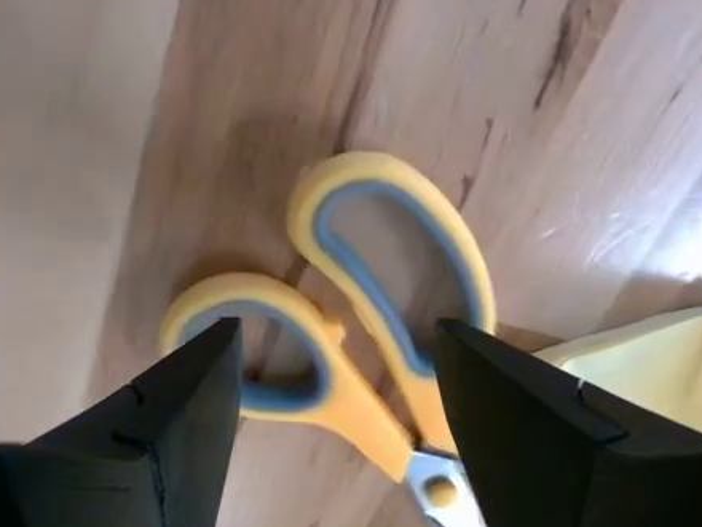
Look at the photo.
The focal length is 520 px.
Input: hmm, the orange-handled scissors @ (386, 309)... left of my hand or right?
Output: right
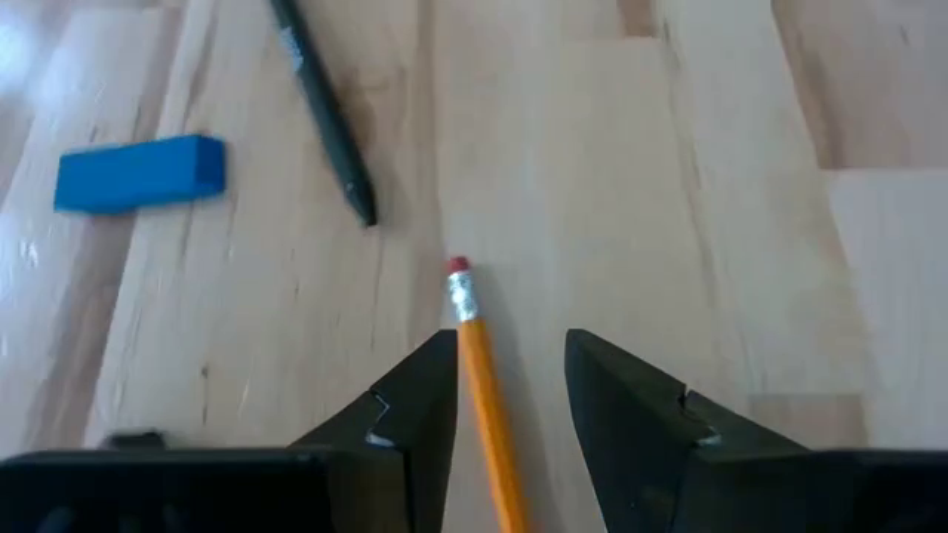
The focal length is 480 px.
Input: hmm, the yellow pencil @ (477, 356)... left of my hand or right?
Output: left
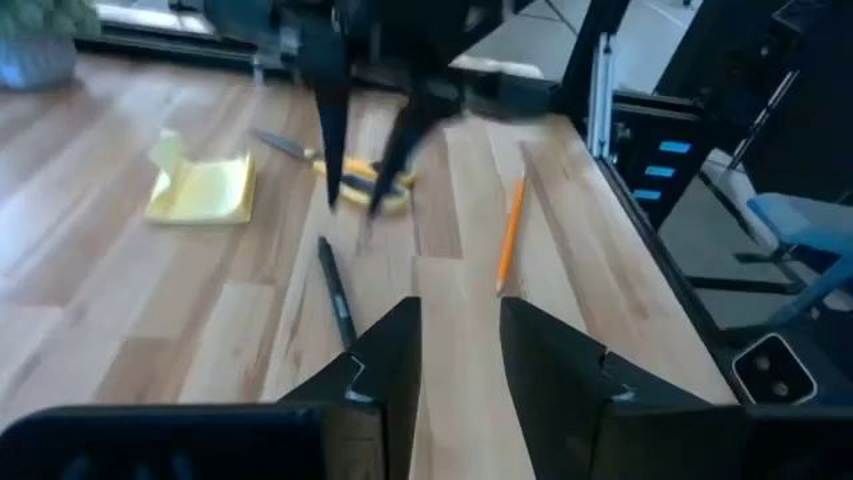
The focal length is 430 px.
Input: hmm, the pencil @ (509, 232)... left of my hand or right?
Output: right
